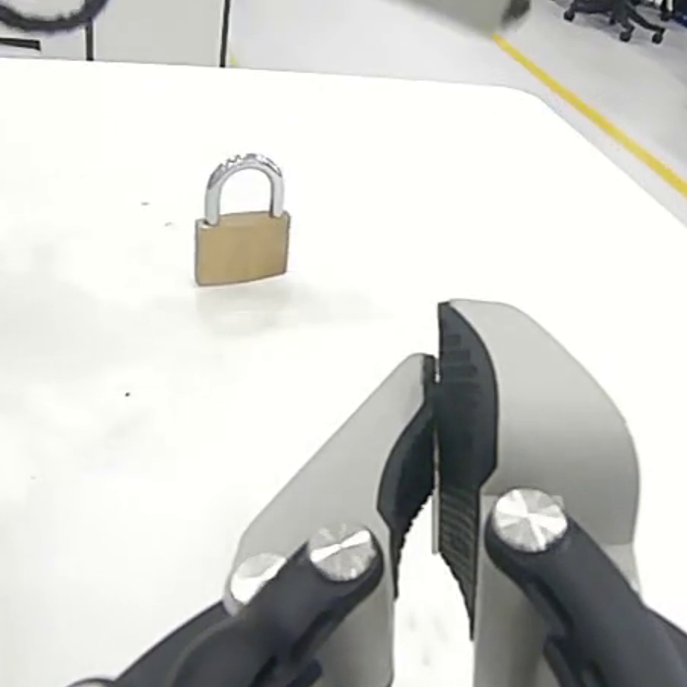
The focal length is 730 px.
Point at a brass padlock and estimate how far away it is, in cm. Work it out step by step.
Pixel: (236, 250)
Endpoints: (199, 219), (289, 219)
Apparent span = 289 - 199 = 90 px
Real span: about 4.2 cm
Depth = focal length * real span / apparent span = 730 * 4.2 / 90 = 34.1 cm
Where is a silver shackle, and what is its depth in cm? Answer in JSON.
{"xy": [277, 177], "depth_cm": 33.9}
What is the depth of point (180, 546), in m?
0.231
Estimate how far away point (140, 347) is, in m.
0.303
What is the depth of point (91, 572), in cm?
21.8
